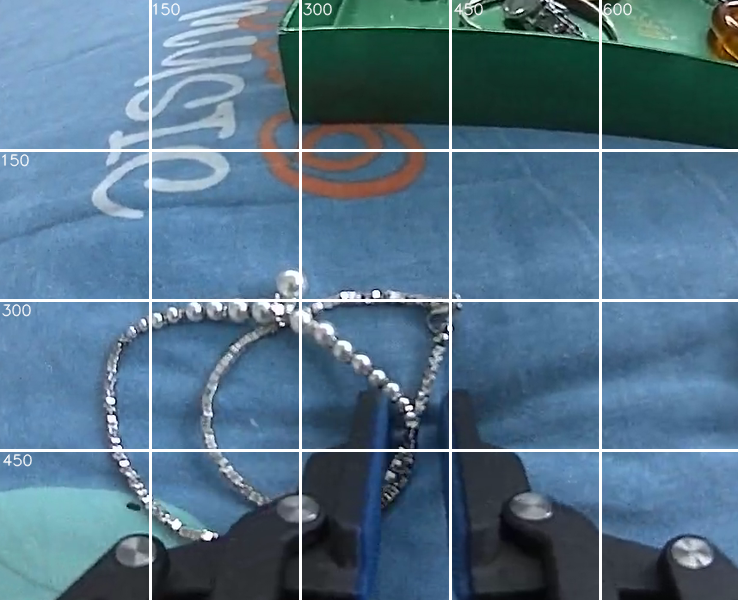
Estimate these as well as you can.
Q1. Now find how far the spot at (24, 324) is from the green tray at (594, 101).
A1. Roughly 19.0 centimetres

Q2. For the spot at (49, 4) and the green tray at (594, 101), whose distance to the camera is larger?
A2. The spot at (49, 4)

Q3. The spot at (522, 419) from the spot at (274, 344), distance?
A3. Roughly 6.1 centimetres

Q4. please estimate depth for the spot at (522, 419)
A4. Roughly 11.3 centimetres

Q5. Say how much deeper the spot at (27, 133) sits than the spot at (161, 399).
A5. Roughly 6.8 centimetres

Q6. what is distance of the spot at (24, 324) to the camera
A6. Roughly 13.4 centimetres

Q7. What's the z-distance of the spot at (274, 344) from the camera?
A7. Roughly 12.7 centimetres

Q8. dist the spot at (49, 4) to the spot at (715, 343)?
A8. Roughly 43.7 centimetres

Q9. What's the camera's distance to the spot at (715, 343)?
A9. Roughly 11.5 centimetres

